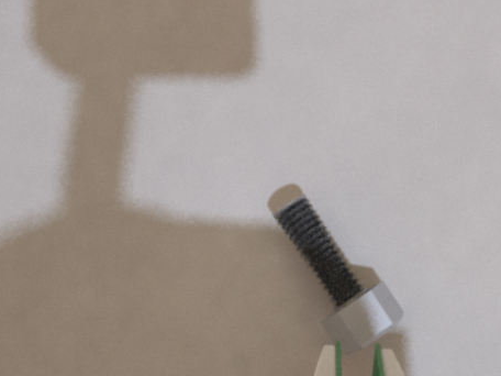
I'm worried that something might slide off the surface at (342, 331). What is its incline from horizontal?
59°.
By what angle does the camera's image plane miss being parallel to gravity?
79°.
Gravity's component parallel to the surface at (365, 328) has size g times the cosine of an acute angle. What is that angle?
90°.
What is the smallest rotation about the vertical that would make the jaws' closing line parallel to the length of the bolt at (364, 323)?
53°.
